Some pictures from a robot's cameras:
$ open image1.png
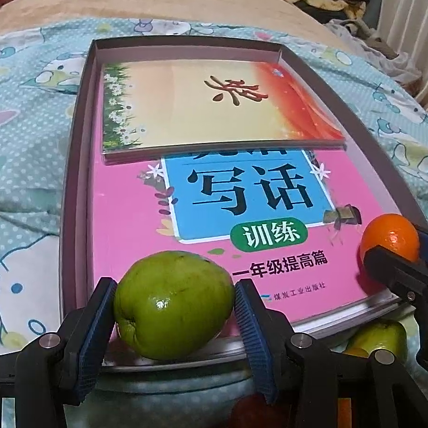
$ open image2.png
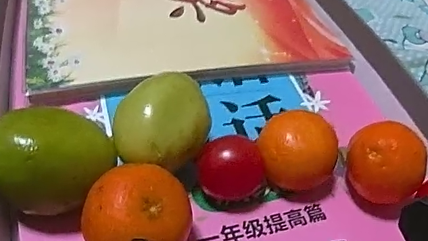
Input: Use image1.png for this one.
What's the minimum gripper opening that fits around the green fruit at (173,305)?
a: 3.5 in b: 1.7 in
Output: b: 1.7 in
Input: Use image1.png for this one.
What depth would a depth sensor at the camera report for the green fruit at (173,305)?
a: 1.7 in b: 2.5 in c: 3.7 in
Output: c: 3.7 in
